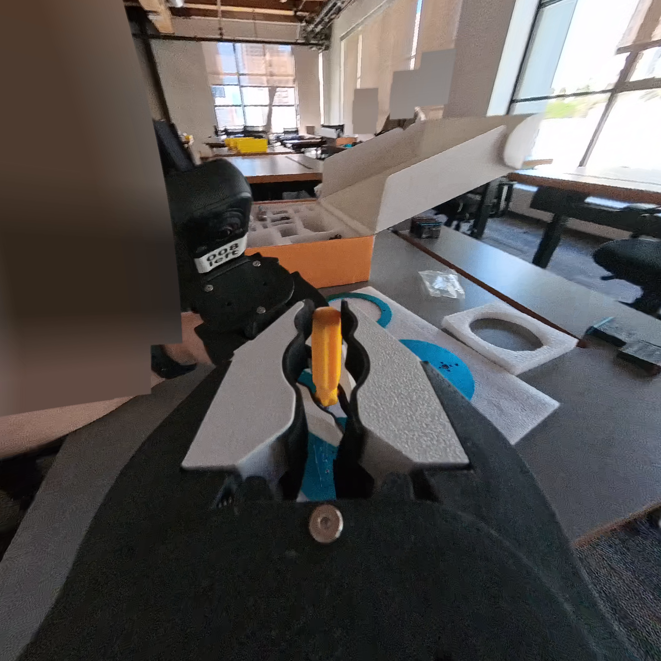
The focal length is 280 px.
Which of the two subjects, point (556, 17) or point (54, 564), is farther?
point (556, 17)

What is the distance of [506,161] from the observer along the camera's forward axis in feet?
1.535

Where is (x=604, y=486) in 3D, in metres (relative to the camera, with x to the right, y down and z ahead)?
(0.215, 0.123, 0.218)

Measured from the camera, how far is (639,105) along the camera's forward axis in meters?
2.458

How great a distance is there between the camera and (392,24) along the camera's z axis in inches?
195.31

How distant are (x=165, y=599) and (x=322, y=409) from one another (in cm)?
13.8

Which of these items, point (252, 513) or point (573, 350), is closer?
point (252, 513)

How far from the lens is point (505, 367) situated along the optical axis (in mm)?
320

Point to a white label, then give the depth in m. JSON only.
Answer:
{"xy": [220, 255], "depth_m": 0.190}

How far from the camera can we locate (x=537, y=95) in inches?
127.94

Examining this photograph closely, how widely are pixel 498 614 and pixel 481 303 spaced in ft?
1.549

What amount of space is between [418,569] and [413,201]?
51.0 centimetres

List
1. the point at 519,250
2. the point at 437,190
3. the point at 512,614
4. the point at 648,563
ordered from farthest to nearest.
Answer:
the point at 519,250 → the point at 648,563 → the point at 437,190 → the point at 512,614

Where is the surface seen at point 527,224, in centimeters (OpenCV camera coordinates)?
(230.6, -123.6, 323.9)

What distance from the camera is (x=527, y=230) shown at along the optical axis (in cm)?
306.8

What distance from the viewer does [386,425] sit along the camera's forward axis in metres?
0.073

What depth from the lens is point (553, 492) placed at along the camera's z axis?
215 millimetres

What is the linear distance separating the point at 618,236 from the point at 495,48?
2603mm
